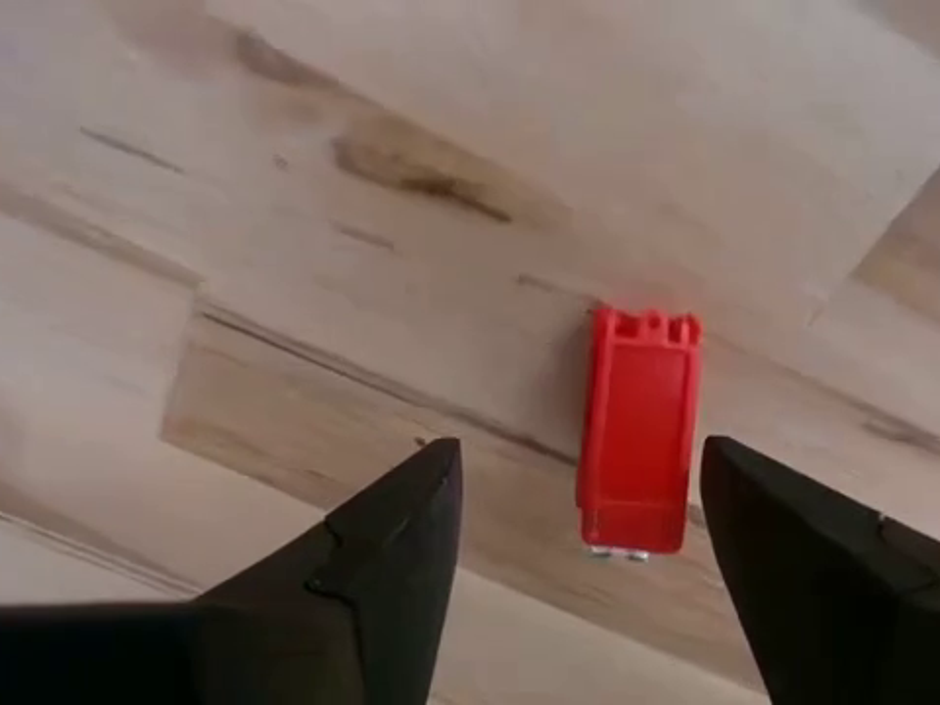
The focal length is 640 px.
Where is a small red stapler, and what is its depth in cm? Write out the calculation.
Pixel: (639, 431)
Edges: (628, 556), (648, 310)
Apparent size = √((648 - 628)² + (556 - 310)²) = 247 px
Real size ≈ 4.5 cm
Distance from the camera = focal length · real size / apparent size = 640 · 4.5 / 247 = 11.7 cm
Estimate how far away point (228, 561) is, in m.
0.164
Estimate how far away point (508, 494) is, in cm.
14.2
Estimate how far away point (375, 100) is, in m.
0.104
